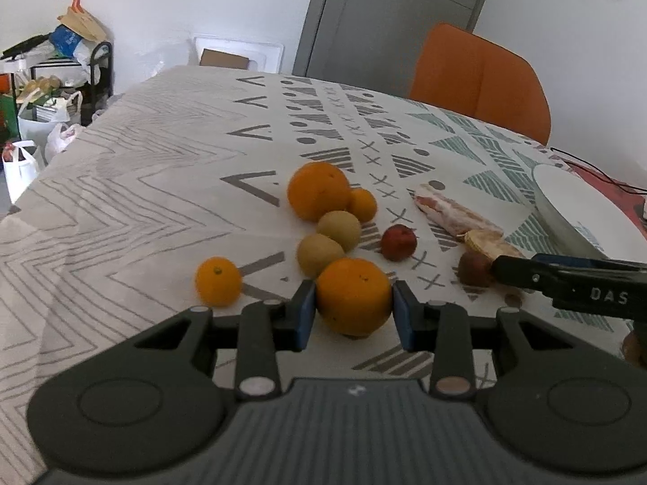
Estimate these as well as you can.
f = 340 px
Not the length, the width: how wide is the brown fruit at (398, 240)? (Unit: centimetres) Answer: 2.4 cm
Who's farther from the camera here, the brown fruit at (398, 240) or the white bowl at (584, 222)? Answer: The white bowl
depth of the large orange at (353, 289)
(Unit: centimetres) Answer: 13.0 cm
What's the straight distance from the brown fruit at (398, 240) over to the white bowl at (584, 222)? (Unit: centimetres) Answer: 31.1 cm
